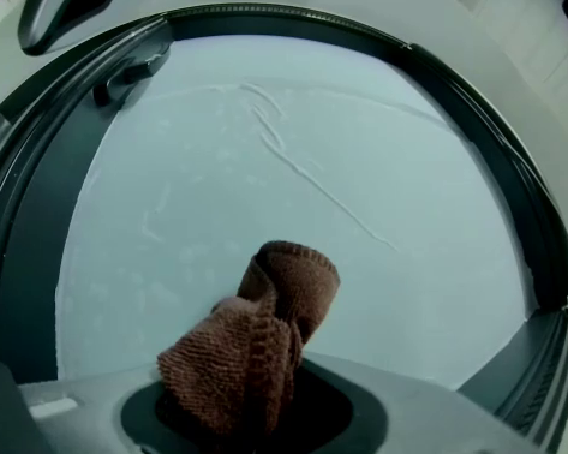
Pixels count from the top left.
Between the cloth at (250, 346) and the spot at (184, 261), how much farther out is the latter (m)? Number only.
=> 0.052
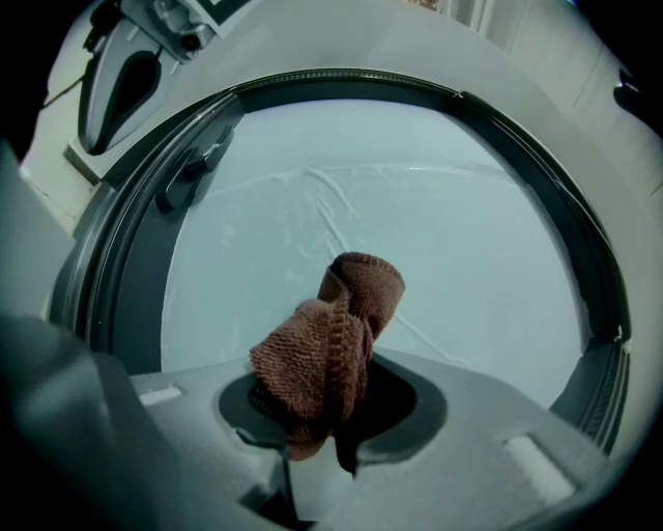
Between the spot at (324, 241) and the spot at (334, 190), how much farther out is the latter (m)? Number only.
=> 0.026
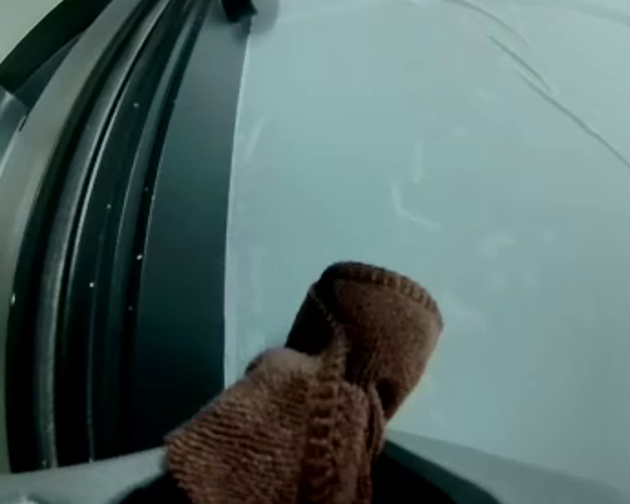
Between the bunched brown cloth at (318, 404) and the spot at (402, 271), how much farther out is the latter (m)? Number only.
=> 0.055
